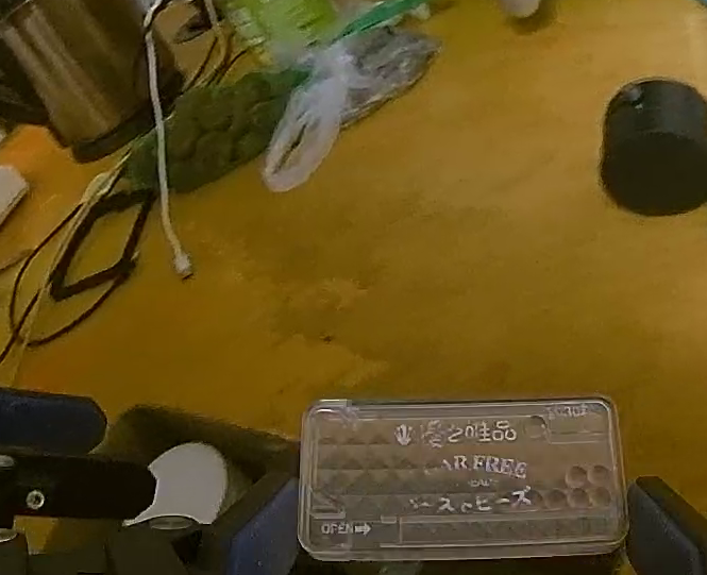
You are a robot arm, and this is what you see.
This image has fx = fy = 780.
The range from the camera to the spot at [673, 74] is 44.4 centimeters.
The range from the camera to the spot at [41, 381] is 55.2 centimeters.
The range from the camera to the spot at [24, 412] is 24.2 centimeters.
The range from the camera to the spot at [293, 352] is 43.4 centimeters.
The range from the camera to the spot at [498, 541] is 13.3 centimeters.
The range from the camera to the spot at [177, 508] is 29.8 centimeters.
